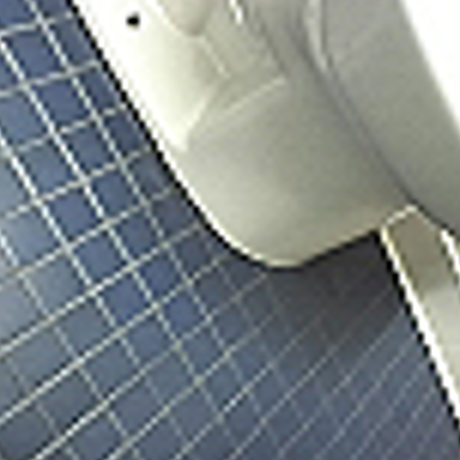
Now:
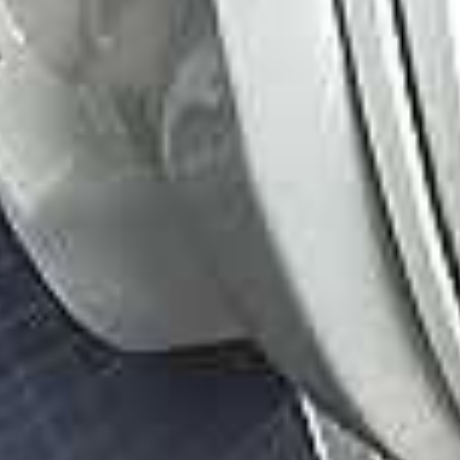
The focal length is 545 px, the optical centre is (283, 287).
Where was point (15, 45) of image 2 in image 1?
[152, 9]
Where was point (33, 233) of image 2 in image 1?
[187, 163]
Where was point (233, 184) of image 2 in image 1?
[390, 28]
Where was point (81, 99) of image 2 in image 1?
[204, 49]
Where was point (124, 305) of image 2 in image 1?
[266, 213]
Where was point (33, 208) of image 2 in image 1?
[183, 142]
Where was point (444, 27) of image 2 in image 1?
out of view
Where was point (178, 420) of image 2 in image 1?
[313, 327]
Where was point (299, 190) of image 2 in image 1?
[449, 11]
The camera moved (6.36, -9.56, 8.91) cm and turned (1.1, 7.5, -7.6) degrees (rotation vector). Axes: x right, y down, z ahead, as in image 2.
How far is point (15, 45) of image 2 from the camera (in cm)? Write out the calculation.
Same point in image 1: (152, 9)
Lens distortion: small
With the camera's turn undone = (152, 9) rotated by (-1.1, -7.5, 7.6) degrees = (115, -8)
Disparity in x = 115 - 15 = 100 px
Pixels from centre = 115 - 283 = -168 px
Depth = (focal length × move right - pixels from centre × move ahead) / disparity = (545 × 6.36 - (-168) × 8.91) / 100 = (3466.2 - (-1496.88)) / 100 = 4963.08 / 100 = 49.6 cm
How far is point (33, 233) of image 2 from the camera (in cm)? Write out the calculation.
Same point in image 1: (187, 163)
Lens distortion: small
With the camera's turn undone = (187, 163) rotated by (-1.1, -7.5, 7.6) degrees = (129, 154)
Disparity in x = 129 - 33 = 96 px
Pixels from centre = 129 - 283 = -154 px
Depth = (focal length × move right - pixels from centre × move ahead) / disparity = (545 × 6.36 - (-154) × 8.91) / 96 = (3466.2 - (-1372.14)) / 96 = 4838.34 / 96 = 50.4 cm
